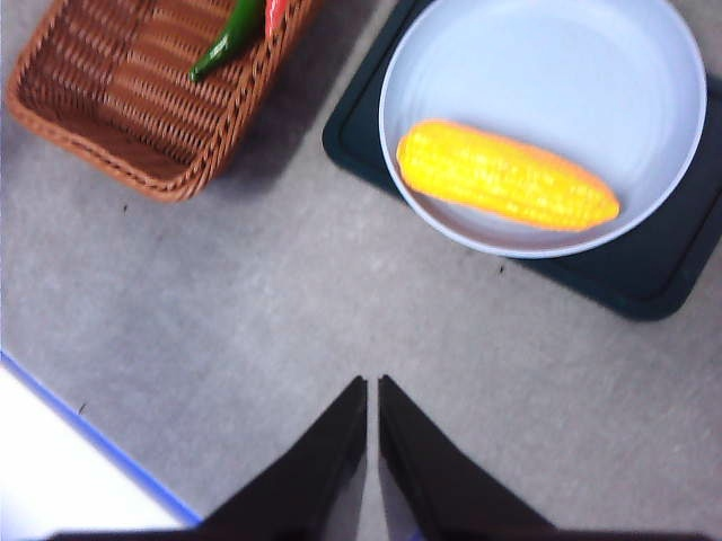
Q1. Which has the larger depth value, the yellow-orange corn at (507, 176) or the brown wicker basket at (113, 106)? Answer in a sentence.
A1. Between the brown wicker basket at (113, 106) and the yellow-orange corn at (507, 176), the one that lies farther from the camera is the brown wicker basket.

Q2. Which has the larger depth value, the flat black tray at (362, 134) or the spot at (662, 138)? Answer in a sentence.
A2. Between the spot at (662, 138) and the flat black tray at (362, 134), the one that lies farther from the camera is the flat black tray at (362, 134).

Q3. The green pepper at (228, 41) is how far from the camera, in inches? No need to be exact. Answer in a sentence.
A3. The distance between the lens and the green pepper at (228, 41) is 15 inches.

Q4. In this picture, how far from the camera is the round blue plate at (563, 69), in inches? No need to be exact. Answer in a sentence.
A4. The depth of the round blue plate at (563, 69) is 14 inches.

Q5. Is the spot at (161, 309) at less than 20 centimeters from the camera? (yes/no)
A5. no

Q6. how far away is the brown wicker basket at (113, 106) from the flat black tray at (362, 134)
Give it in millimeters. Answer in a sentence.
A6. The flat black tray at (362, 134) and the brown wicker basket at (113, 106) are 214 millimeters apart.

